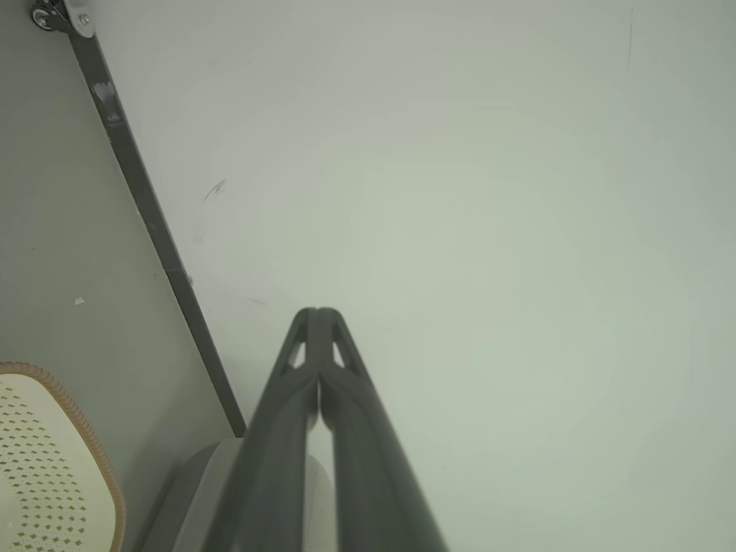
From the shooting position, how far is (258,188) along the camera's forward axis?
26.72 inches

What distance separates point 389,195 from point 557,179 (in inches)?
11.20

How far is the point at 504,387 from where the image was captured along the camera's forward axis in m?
0.911

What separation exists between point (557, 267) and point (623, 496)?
31.75 inches

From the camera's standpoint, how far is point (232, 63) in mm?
571

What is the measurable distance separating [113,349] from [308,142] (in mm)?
495

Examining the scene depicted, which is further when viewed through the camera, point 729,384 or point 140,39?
point 729,384

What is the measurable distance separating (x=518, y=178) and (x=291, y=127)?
1.309 feet

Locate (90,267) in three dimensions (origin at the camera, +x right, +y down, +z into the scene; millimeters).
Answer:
(-457, -14, 562)

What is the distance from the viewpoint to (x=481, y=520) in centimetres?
120.2

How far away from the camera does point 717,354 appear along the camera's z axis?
84.4 cm

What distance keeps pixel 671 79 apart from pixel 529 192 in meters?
0.252

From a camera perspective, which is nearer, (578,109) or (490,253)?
(578,109)

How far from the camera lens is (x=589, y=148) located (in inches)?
25.19

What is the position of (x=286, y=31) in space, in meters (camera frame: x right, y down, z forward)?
(-0.125, -0.379, 0.549)

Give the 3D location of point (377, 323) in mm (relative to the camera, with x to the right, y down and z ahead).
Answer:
(19, 105, 832)

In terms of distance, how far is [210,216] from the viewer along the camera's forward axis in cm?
70.8

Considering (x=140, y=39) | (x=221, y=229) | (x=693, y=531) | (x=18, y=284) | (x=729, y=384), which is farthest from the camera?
(x=693, y=531)

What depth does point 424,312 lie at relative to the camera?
2.669ft

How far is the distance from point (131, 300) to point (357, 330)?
0.451 meters

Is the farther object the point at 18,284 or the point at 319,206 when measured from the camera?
the point at 319,206

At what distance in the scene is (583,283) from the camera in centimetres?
76.9

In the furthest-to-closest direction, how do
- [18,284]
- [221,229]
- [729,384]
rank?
1. [729,384]
2. [221,229]
3. [18,284]
